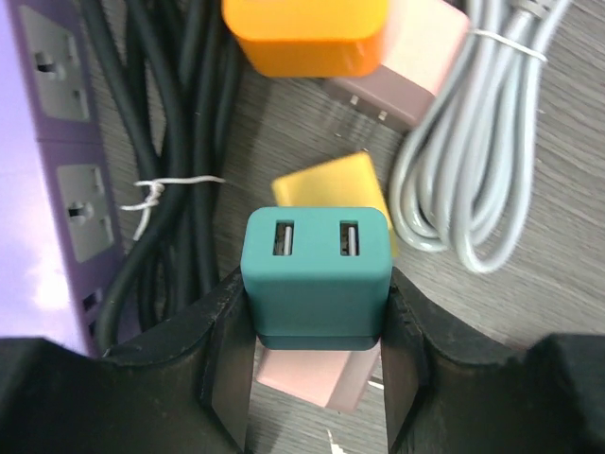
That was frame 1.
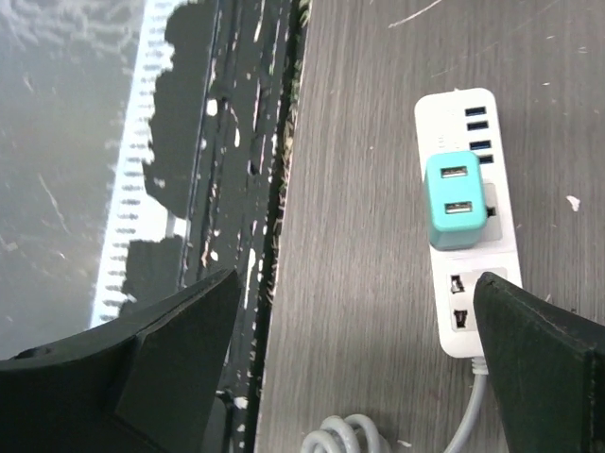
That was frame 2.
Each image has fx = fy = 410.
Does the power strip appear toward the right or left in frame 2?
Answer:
right
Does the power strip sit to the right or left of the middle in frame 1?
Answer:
left
